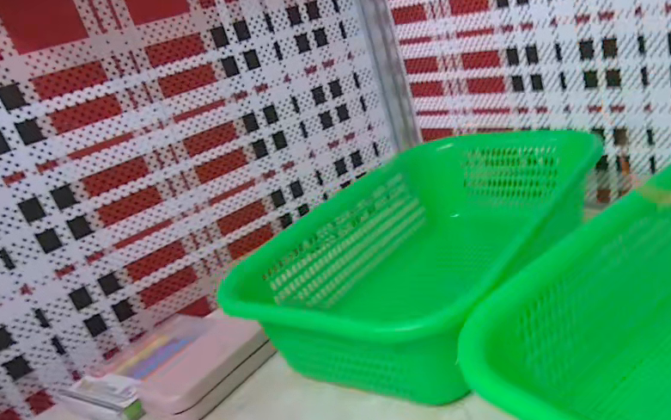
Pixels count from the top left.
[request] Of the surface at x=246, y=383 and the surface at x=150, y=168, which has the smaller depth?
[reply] surface at x=246, y=383
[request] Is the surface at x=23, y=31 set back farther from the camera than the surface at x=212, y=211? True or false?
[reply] false
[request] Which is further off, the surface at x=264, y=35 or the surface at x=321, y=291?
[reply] surface at x=264, y=35
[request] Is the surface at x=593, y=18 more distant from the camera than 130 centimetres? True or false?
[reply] false
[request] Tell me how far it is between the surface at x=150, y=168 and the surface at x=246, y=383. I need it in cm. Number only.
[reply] 29.7
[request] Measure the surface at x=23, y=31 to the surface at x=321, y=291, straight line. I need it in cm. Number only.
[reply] 38.1
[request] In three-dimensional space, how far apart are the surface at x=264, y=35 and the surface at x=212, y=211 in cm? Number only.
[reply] 22.5
